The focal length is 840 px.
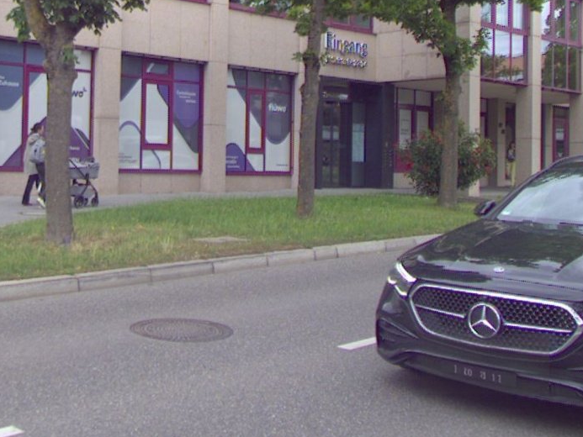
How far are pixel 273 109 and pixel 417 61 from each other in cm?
525

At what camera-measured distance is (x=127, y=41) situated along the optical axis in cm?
2055

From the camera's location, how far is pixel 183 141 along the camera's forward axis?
22518mm

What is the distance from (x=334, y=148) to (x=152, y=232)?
16.8 meters

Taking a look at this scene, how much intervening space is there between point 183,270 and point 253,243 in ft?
5.52

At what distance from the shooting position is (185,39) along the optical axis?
72.2 feet

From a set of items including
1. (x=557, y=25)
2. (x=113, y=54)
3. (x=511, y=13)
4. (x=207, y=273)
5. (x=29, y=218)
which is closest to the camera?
(x=207, y=273)

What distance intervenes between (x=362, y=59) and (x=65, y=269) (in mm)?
20356

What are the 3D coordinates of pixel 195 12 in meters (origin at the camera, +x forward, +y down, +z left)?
(22.30, -5.36, 2.55)

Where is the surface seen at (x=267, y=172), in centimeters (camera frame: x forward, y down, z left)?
(2502, -129, 72)

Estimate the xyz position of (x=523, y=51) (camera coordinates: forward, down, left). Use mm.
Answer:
(28606, -5193, -7234)

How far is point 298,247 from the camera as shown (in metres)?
11.4

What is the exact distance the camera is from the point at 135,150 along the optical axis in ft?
69.8

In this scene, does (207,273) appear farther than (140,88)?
No

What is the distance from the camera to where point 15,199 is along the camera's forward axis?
1724cm

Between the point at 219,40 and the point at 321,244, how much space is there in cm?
1231

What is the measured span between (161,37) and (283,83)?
16.8 feet

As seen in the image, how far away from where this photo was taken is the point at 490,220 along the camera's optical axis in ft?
21.2

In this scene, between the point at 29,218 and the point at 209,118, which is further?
the point at 209,118

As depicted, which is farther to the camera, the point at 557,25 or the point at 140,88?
the point at 557,25

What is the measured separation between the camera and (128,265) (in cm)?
910

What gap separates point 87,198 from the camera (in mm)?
16772

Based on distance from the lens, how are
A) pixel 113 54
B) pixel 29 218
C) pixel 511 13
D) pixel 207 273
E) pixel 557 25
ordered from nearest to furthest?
pixel 207 273
pixel 29 218
pixel 113 54
pixel 511 13
pixel 557 25
